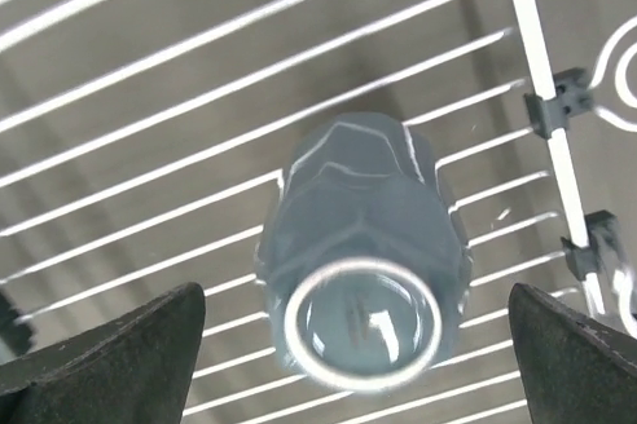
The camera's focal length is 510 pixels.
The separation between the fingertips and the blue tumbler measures 0.4 inches.
